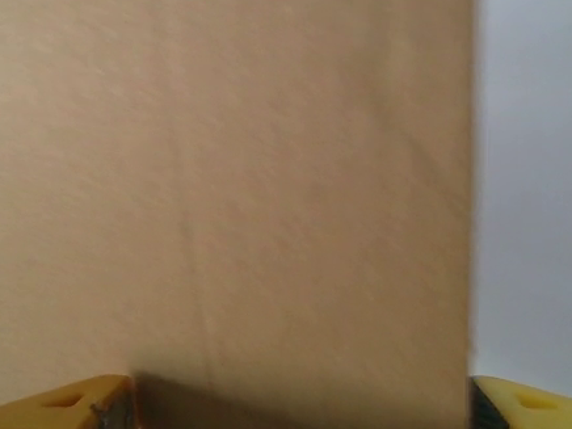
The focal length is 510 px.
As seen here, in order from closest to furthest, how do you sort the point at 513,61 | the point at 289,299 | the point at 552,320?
the point at 289,299
the point at 552,320
the point at 513,61

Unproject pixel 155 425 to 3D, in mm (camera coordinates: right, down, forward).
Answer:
(-25, 41, 100)

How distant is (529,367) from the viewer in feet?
0.989

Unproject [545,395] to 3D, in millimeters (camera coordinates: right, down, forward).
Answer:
(41, 29, 81)

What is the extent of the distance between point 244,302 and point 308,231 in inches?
0.68

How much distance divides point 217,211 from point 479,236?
340mm

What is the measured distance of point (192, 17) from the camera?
0.234 ft

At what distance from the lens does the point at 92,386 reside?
0.280 ft

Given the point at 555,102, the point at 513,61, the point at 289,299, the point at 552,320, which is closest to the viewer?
the point at 289,299

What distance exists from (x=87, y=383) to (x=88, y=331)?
0.019m

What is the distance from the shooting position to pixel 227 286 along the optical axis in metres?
0.081

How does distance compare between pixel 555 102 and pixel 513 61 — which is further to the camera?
pixel 513 61

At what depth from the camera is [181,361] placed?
91 millimetres

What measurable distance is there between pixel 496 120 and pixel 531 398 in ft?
1.302

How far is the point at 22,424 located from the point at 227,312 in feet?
0.108

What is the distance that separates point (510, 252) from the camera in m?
0.354

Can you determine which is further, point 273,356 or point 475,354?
point 475,354

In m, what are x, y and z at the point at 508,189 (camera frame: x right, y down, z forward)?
(0.169, -0.019, 0.386)

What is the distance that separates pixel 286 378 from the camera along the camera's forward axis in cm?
8.1

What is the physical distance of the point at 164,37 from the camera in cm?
7.4

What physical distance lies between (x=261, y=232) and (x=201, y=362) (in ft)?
0.093

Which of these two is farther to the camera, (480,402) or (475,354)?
(475,354)

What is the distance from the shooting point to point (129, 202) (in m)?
0.087
